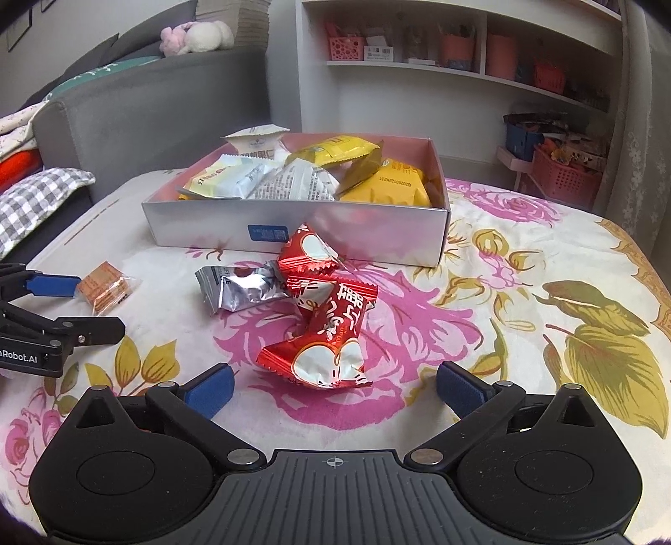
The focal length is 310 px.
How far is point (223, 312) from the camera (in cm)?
19.0
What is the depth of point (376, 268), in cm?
21.6
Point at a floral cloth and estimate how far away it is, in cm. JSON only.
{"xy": [541, 296], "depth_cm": 19.1}
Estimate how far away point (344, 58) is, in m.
0.78
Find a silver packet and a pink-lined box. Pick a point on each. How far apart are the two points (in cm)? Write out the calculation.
Silver packet: at (229, 288), depth ~ 18.1 cm
Pink-lined box: at (388, 233), depth ~ 20.3 cm
Offset in the image plane ~ 10.5 cm
Depth offset = 20.3 - 18.1 = 2.2 cm
Total distance = sqrt(offset in the image plane**2 + depth offset**2) = sqrt(10.5**2 + 2.2**2) = 10.7 cm
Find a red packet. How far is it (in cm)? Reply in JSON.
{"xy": [322, 358], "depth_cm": 13.2}
